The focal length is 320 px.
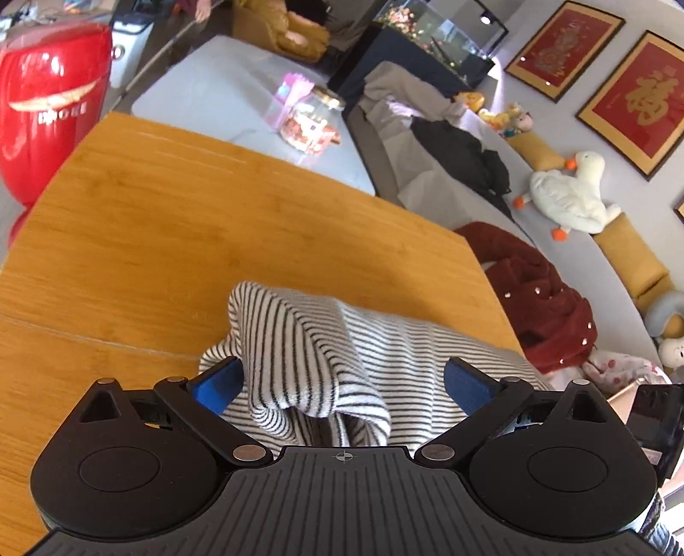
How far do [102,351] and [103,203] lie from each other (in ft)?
0.404

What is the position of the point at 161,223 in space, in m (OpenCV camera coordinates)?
(-0.140, -0.046, 0.216)

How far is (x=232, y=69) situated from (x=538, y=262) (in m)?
1.179

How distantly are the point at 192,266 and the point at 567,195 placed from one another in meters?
1.679

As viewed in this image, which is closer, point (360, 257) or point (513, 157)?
point (360, 257)

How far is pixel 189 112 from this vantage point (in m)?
0.549

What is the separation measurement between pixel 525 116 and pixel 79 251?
2398 millimetres

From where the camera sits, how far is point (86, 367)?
12.9 cm

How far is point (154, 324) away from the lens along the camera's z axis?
6.69 inches

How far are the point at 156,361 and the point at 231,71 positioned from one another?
3.322ft

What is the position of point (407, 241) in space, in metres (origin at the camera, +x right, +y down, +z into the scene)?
(0.084, -0.056, 0.418)

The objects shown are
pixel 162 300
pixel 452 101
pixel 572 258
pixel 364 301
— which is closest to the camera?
pixel 162 300

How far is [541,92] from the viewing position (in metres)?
1.688

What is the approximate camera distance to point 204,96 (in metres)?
0.625

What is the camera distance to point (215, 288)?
21.2cm

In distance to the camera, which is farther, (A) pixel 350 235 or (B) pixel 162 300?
(A) pixel 350 235

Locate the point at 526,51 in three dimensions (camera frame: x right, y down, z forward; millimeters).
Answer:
(1499, -1910, 1790)

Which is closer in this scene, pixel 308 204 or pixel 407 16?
pixel 308 204

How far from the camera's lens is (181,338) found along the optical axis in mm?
175

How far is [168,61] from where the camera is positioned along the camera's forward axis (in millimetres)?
1584

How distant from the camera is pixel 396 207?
1.532ft

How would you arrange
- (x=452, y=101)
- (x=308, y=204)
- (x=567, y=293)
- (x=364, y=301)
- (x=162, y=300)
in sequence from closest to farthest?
(x=162, y=300) → (x=364, y=301) → (x=308, y=204) → (x=567, y=293) → (x=452, y=101)

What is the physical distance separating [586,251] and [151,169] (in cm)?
163.0
